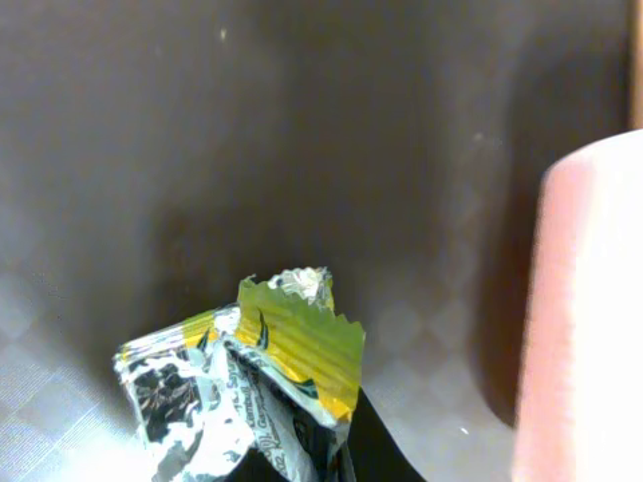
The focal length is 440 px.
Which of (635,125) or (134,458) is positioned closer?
(134,458)

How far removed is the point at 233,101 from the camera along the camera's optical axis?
0.113 metres

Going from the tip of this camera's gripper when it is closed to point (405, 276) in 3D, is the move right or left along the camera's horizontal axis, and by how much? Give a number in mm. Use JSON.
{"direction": "right", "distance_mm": 25}

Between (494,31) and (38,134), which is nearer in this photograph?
(38,134)

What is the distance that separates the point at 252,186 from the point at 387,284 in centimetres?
4.7

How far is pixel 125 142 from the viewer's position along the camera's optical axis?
108 millimetres

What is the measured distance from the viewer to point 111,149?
10.8cm

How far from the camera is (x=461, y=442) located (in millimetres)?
132

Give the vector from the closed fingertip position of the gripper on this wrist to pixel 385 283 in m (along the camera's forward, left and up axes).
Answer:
(0.029, -0.019, 0.022)

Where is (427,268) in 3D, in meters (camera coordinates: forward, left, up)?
(0.127, -0.031, -0.008)

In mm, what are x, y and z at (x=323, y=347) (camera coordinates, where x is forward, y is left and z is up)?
(86, 0, -21)

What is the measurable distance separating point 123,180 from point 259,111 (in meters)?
0.039

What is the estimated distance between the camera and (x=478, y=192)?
0.130 meters

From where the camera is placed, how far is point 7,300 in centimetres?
10.4

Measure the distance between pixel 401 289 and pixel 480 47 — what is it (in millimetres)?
76

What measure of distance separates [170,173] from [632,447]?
0.382ft

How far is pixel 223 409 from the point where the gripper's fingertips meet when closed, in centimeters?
2.1

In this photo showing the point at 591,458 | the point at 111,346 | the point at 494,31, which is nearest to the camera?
the point at 591,458

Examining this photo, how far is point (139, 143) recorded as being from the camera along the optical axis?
109 mm

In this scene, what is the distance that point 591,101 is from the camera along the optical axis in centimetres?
13.7

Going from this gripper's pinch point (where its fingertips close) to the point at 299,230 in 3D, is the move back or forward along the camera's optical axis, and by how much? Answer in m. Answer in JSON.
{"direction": "forward", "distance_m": 0.024}

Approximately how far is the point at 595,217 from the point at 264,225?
7.8 centimetres

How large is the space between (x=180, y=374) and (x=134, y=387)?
0.016 metres

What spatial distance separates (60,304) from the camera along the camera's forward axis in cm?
10.6

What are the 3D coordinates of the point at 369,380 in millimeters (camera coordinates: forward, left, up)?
(124, -14, -40)

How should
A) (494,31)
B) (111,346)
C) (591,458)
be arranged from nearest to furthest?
(591,458) → (111,346) → (494,31)

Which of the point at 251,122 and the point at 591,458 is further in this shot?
the point at 251,122
